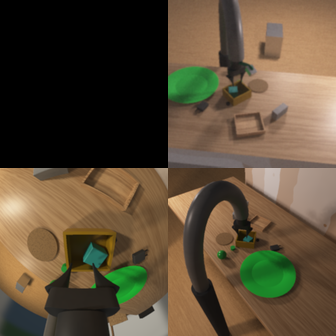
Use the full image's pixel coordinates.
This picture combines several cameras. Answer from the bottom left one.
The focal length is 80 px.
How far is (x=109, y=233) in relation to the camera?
0.443ft

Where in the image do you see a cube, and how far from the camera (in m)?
(94, 254), 0.155 m

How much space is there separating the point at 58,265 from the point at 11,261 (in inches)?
68.13

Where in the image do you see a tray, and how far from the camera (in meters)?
(83,243), 0.185 meters

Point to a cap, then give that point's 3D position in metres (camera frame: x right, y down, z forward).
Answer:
[64,267], at (-0.053, 0.043, 0.201)

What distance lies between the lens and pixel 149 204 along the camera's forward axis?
135 millimetres

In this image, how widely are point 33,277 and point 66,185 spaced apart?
1.667 m

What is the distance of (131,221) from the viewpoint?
163mm

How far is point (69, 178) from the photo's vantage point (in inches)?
4.64

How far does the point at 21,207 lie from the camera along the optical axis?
137mm

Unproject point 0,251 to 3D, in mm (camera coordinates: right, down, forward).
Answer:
(-1899, -15, 1034)

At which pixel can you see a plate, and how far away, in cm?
(127, 282), 25.0 cm

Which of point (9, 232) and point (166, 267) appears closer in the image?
point (9, 232)

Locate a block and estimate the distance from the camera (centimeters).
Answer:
(48,173), 9.0 centimeters

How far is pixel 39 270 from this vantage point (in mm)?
225

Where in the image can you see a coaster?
(42, 244)

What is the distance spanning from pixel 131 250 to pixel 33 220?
280 millimetres

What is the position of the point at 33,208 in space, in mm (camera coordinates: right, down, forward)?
(-126, -109, 143)

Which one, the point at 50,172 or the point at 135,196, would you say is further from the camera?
the point at 135,196

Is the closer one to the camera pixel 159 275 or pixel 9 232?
pixel 9 232

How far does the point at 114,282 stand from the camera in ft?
0.809

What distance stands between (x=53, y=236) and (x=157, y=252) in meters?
0.356

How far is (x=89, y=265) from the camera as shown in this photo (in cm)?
18.5
